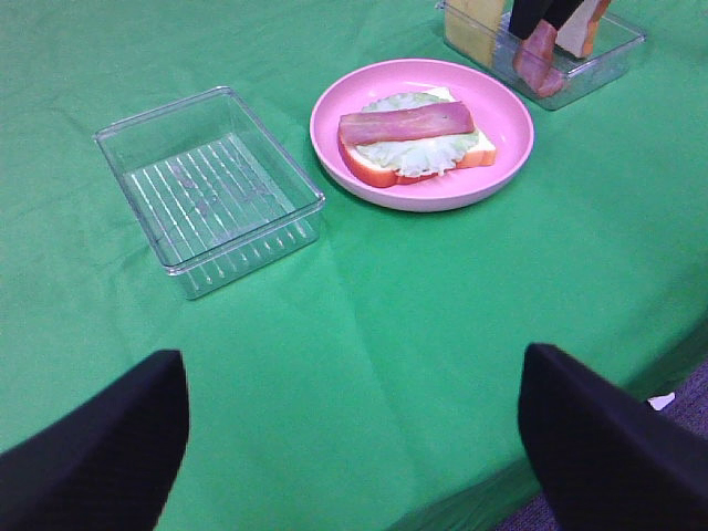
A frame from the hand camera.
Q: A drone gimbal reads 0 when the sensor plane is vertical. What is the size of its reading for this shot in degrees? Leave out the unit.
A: 52
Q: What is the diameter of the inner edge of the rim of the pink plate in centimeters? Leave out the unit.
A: 20.0
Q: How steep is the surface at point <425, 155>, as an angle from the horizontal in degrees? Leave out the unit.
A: 9
